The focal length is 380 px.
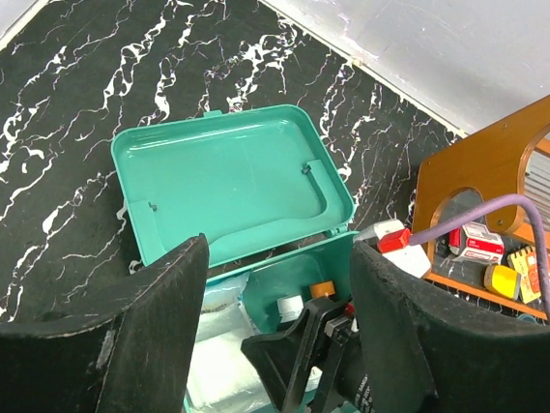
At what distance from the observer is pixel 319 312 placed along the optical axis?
10.32 inches

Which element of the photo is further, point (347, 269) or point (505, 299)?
point (505, 299)

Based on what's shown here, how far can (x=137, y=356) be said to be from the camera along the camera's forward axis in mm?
82

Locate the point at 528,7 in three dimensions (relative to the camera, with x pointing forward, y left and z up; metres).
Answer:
(0.458, -0.316, 0.248)

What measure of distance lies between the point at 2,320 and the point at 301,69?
18.73 inches

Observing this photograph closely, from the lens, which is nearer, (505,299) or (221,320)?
(221,320)

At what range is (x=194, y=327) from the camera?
0.433ft

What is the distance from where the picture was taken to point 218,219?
1.230 feet

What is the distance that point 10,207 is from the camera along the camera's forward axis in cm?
39.3

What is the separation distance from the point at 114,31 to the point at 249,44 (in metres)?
0.18

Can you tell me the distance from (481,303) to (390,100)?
0.34m

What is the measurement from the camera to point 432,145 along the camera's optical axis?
610 mm

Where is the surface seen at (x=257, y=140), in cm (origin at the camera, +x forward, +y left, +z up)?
(43.1, 2.0, 7.5)

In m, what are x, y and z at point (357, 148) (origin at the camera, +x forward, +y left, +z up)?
(0.558, -0.122, 0.086)

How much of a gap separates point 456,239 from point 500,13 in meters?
0.31

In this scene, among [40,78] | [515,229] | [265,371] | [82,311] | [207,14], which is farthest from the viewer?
[207,14]

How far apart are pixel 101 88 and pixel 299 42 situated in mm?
291

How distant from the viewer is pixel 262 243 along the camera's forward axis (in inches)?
13.92

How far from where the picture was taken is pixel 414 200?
22.45 inches

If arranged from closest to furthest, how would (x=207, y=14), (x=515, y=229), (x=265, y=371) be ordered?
(x=265, y=371) < (x=515, y=229) < (x=207, y=14)

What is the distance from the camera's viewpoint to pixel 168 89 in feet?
1.58

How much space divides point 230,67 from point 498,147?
1.174 ft

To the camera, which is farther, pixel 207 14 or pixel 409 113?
pixel 409 113
